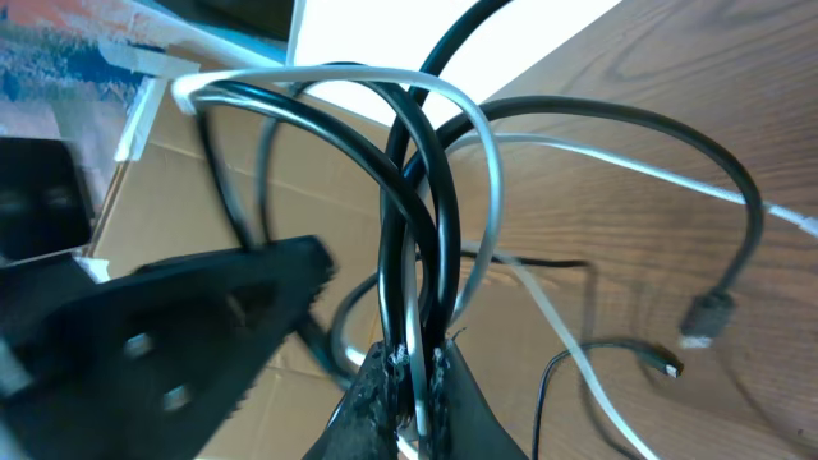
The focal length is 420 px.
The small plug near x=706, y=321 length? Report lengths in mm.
43 millimeters

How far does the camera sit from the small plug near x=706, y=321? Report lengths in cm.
28.7 centimeters

